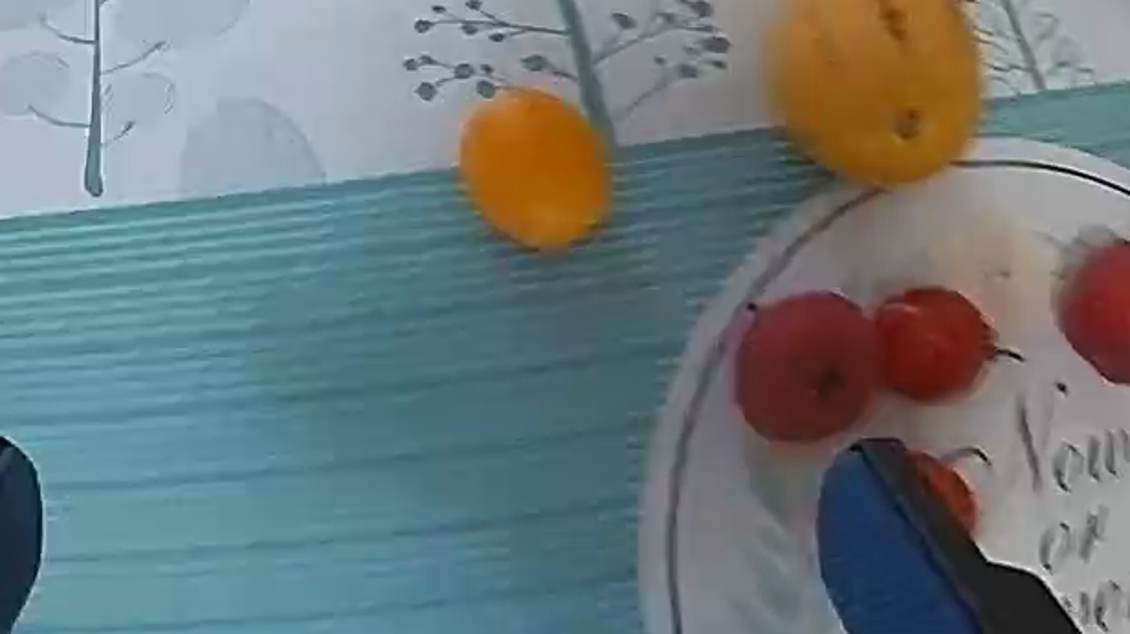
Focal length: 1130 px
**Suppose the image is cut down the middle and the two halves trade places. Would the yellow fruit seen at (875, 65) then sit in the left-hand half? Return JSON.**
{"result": "yes"}

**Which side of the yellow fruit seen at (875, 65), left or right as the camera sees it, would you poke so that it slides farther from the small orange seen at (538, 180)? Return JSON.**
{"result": "left"}

